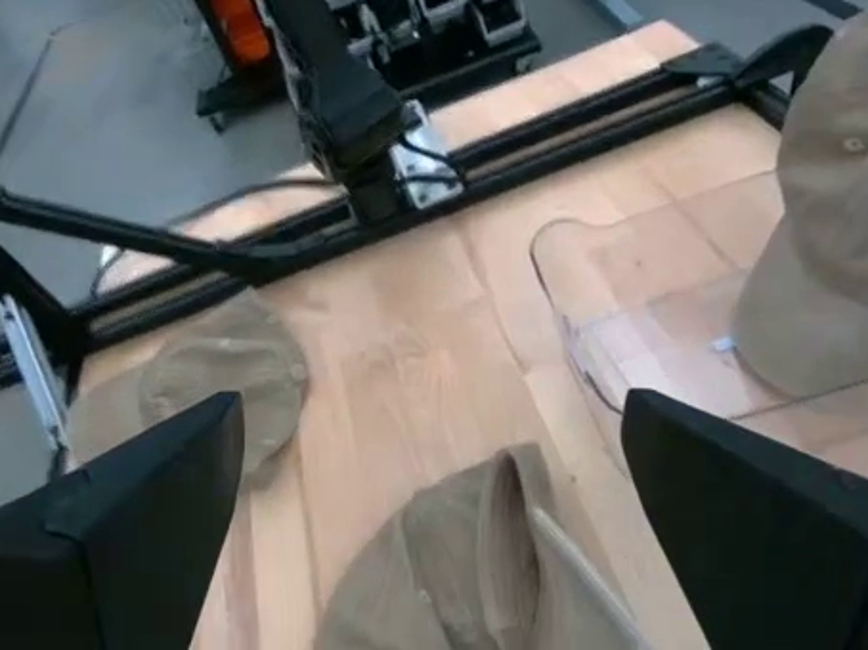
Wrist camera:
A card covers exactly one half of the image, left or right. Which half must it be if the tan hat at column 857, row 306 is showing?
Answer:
left
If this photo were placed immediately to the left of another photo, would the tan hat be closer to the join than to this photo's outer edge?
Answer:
yes
